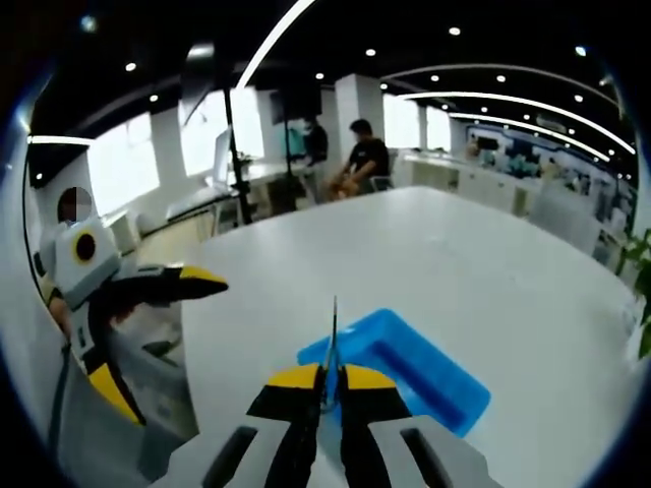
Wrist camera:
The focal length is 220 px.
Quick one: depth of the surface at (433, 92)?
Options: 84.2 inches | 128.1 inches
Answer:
128.1 inches
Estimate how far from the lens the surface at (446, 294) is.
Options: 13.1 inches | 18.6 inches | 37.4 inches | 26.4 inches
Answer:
13.1 inches
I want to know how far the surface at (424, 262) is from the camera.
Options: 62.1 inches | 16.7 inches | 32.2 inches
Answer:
16.7 inches
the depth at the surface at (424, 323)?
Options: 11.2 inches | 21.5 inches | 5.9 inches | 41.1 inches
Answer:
11.2 inches
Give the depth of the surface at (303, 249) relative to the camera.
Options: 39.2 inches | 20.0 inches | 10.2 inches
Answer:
20.0 inches
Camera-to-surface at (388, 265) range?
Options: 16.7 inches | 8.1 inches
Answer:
16.7 inches
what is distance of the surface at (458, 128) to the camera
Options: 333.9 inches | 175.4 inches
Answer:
175.4 inches
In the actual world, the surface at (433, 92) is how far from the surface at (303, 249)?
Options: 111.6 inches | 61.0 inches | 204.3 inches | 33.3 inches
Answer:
204.3 inches
